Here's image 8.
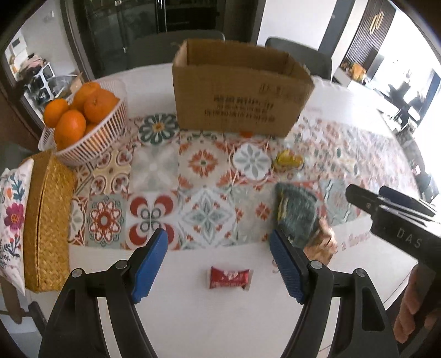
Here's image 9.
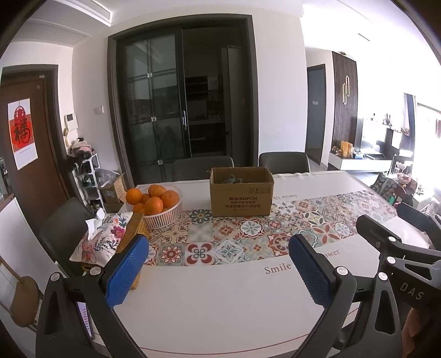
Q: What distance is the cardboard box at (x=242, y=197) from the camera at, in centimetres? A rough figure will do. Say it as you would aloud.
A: sixty-two centimetres
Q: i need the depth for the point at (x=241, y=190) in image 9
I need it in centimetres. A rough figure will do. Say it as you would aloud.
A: sixty centimetres
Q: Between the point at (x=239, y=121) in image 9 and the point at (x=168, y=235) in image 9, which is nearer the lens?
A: the point at (x=168, y=235) in image 9
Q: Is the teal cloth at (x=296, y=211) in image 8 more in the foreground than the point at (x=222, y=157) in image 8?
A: yes
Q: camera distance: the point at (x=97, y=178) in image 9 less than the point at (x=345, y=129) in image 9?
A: yes
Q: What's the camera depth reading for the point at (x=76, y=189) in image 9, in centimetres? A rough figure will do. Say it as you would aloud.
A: one hundred fifty centimetres
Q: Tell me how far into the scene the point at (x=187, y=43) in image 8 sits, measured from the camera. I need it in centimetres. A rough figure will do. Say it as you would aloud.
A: twenty-five centimetres
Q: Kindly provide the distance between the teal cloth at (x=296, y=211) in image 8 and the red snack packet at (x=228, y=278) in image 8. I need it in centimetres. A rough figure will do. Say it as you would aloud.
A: fifteen centimetres
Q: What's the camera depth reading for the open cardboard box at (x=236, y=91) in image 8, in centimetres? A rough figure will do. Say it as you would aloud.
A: twenty-four centimetres
